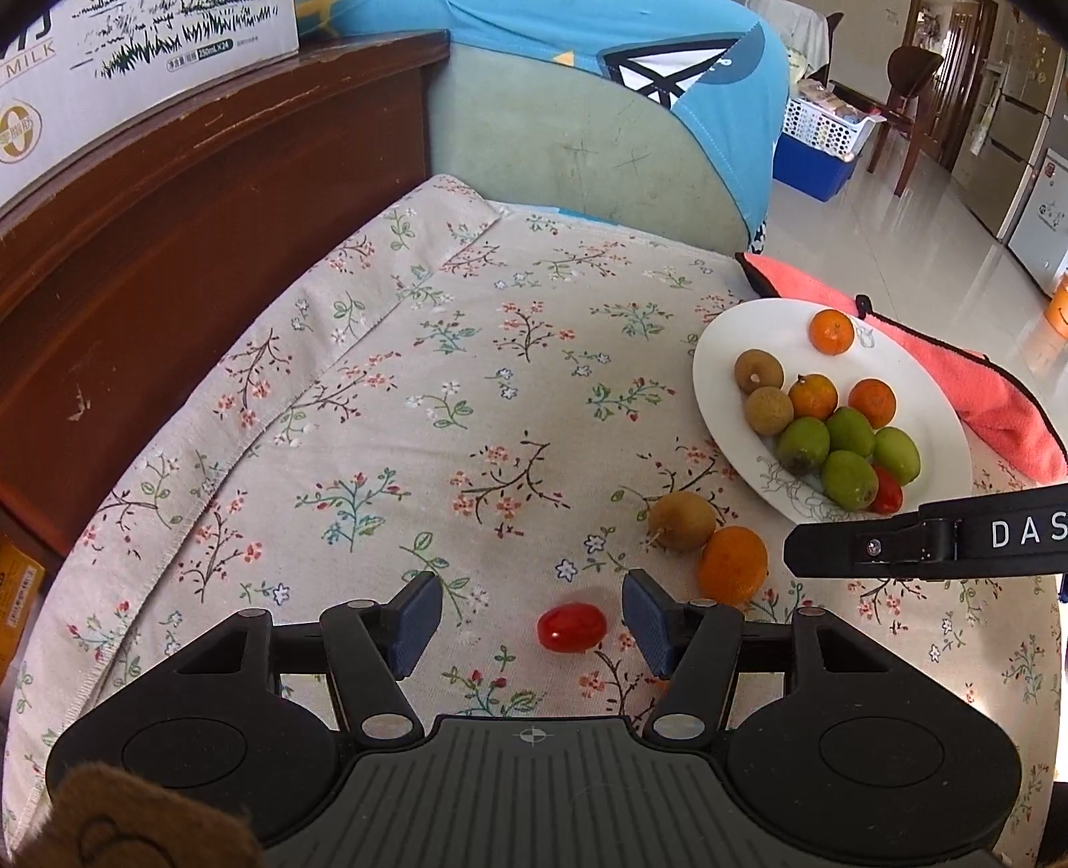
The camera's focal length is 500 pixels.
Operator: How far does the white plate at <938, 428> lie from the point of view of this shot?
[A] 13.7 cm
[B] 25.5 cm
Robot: [B] 25.5 cm
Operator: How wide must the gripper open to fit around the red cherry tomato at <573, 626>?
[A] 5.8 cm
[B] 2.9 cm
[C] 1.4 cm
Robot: [B] 2.9 cm
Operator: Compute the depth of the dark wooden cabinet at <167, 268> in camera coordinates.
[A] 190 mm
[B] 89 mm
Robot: [A] 190 mm
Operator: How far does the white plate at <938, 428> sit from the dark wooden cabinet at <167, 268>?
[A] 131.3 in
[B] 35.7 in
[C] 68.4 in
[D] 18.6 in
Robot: [D] 18.6 in
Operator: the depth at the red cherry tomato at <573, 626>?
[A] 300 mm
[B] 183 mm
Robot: [B] 183 mm
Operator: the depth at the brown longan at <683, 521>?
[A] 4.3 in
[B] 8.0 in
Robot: [B] 8.0 in
